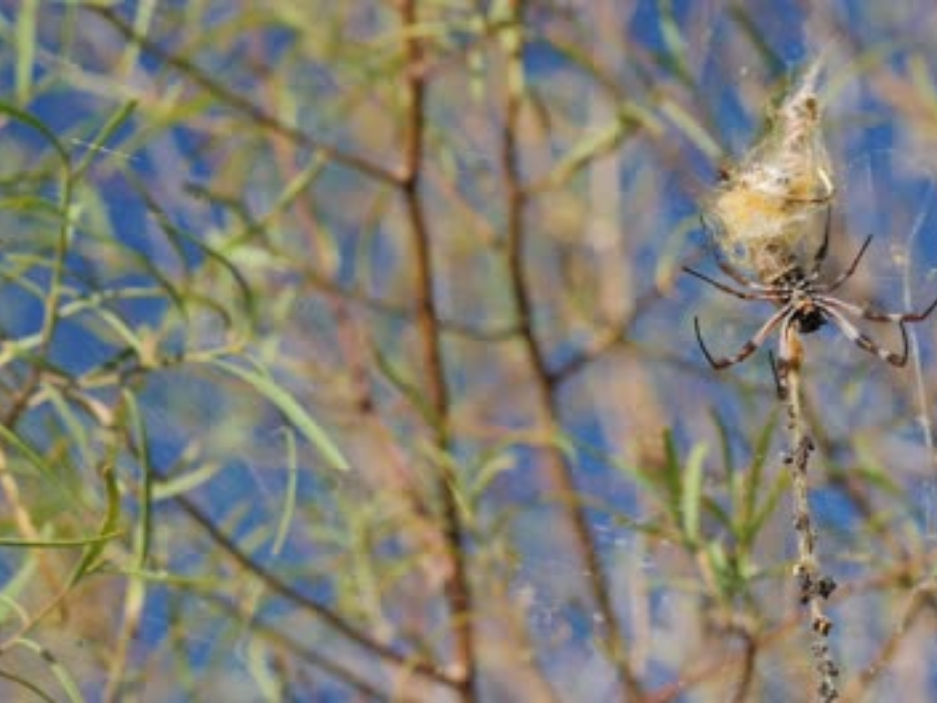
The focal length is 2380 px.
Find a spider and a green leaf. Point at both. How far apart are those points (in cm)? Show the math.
Spider: at (807, 312), depth ≈ 59.1 cm
Green leaf: at (291, 414), depth ≈ 57.2 cm
Gap in the image plane ≈ 12.8 cm
Depth gap = 59.1 − 57.2 = 1.9 cm
Total distance = √(gap in the image plane² + depth gap²) = √(12.8² + 1.9²) = 12.9 cm
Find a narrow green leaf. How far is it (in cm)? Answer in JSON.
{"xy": [145, 477], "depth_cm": 53.4}
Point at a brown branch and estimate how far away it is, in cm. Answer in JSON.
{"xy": [304, 600], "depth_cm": 71.1}
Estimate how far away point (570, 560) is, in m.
0.760
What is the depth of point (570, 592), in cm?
75.6
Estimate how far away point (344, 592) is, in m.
0.766
